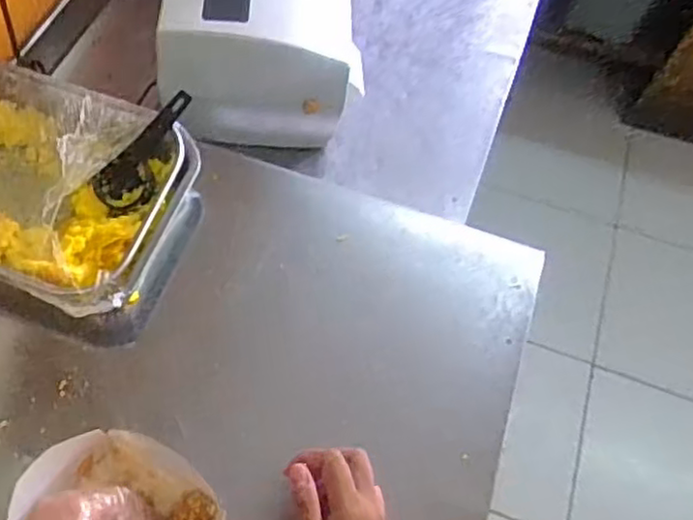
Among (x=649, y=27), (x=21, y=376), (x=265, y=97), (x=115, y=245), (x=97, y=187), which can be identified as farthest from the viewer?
(x=649, y=27)

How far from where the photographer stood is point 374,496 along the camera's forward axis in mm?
532

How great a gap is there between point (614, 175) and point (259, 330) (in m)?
1.67

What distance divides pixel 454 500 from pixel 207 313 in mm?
279

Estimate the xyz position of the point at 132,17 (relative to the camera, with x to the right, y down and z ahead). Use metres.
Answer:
(-0.313, -0.353, 0.982)

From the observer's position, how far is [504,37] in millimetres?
1057

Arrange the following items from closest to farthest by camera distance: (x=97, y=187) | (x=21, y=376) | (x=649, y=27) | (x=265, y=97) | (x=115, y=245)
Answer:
(x=115, y=245) → (x=97, y=187) → (x=265, y=97) → (x=21, y=376) → (x=649, y=27)

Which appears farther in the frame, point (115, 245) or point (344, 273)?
point (344, 273)

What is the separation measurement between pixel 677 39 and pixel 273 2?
4.691 ft

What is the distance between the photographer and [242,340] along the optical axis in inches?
25.99

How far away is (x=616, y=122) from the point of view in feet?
7.20

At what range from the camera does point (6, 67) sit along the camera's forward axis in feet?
2.27

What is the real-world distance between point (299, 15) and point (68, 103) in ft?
0.99

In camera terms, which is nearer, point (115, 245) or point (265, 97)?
point (115, 245)

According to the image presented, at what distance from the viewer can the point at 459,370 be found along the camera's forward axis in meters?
0.65

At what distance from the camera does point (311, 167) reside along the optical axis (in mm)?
877

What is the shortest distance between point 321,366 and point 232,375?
0.09 m

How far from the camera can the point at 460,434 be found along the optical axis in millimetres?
621

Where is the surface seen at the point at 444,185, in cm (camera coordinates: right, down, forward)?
(11.6, -9.0, 88.0)

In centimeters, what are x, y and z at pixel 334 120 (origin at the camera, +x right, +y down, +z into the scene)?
(-1.7, -16.6, 83.9)

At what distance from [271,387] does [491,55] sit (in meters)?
0.62

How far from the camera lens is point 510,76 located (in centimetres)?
100.8

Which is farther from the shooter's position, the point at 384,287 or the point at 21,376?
the point at 21,376
